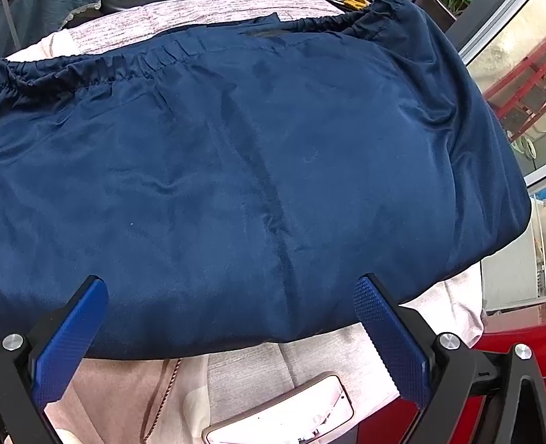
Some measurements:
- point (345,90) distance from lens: 23.7 centimeters
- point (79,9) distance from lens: 63.2 centimeters
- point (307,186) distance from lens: 20.7 centimeters
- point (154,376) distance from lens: 28.5 centimeters
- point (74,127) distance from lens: 19.9 centimeters
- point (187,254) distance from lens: 18.1 centimeters
